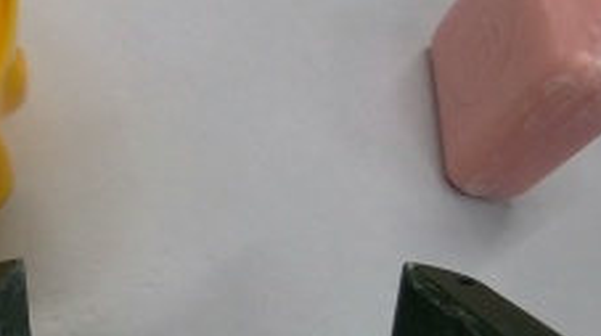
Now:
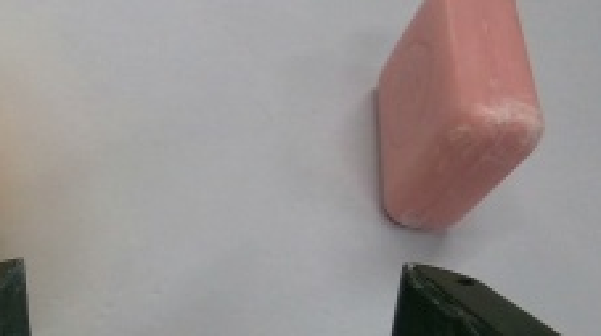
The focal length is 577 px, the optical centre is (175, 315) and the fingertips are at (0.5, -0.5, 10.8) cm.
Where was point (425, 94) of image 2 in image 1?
[506, 45]
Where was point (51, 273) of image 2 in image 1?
[87, 234]
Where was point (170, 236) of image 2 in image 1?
[218, 197]
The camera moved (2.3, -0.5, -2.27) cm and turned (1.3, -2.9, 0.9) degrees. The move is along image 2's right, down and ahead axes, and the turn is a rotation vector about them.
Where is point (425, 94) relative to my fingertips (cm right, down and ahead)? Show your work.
Same point in image 1: (506, 45)
Lens distortion: small
Without the rotation = (506, 45) rotated by (-1.3, 2.9, -0.9) degrees = (538, 47)
Parallax in x = 538 − 425 = 113 px
Pixels from centre = 538 − 175 = 363 px
Depth = (focal length × move right − pixels from centre × move ahead) / parallax = (577 × 2.3 − 363 × (-2.27)) / 113 = (1327.1 − (-824.01)) / 113 = 2151.11 / 113 = 19.0 cm
Right of the camera = (x − centre x) × depth / focal length = (425 − 175) × 19.0 / 577 = 8.2 cm
Down from the camera = (y − centre y) × depth / focal length = (94 − 315) × 19.0 / 577 = -7.3 cm
Offset = (right, down, depth) − fingertips = (8.2, -7.3, 19.0) − (0.5, -0.5, 10.8) = (7.7, -6.8, 8.2) cm
Is that point where the fingertips would close? no
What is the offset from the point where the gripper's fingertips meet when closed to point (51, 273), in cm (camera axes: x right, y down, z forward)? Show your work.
Same point in image 1: (87, 234)
Lens distortion: small
Without the rotation = (87, 234) rotated by (-1.3, 2.9, -0.9) degrees = (116, 249)
Parallax in x = 116 − 51 = 65 px
Pixels from centre = 116 − 175 = -59 px
Depth = (focal length × move right − pixels from centre × move ahead) / parallax = (577 × 2.3 − (-59) × (-2.27)) / 65 = (1327.1 − 133.93) / 65 = 1193.17 / 65 = 18.4 cm
Right of the camera = (x − centre x) × depth / focal length = (51 − 175) × 18.4 / 577 = -4.0 cm
Down from the camera = (y − centre y) × depth / focal length = (273 − 315) × 18.4 / 577 = -1.3 cm
Offset = (right, down, depth) − fingertips = (-4.0, -1.3, 18.4) − (0.5, -0.5, 10.8) = (-4.5, -0.8, 7.6) cm
Is that point where the fingertips would close? no
